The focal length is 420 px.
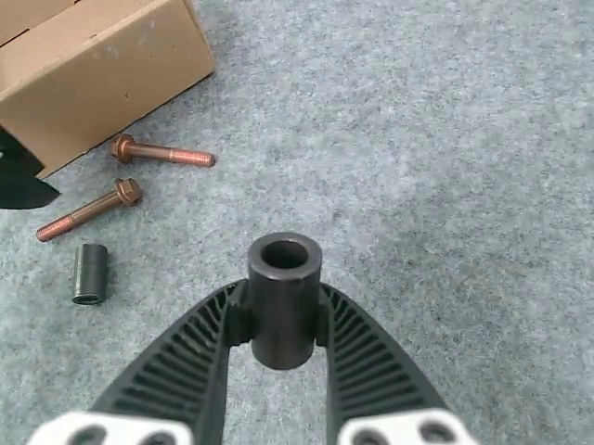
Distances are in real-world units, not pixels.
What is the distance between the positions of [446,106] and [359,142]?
0.205 feet

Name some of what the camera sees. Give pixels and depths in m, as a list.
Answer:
- bolts (167, 154): 0.290 m

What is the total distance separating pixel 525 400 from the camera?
0.197m

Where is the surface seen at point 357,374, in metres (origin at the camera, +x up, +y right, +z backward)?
(-0.033, 0.011, -0.091)

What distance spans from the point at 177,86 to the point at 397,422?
30.2cm

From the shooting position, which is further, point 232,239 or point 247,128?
point 247,128

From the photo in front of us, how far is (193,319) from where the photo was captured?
0.347 feet

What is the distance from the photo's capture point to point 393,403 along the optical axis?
8.2 cm

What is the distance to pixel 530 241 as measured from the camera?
0.230 m

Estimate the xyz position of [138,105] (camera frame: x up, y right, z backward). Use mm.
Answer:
(87, -124, -311)

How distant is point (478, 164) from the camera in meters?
0.256

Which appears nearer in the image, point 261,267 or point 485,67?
point 261,267

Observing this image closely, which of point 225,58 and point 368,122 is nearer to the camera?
point 368,122

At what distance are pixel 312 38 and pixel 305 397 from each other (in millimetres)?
260

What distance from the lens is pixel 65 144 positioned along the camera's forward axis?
11.88 inches

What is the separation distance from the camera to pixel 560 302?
21.4 centimetres

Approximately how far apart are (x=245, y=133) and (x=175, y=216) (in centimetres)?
7.7

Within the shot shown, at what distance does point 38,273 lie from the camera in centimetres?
27.6
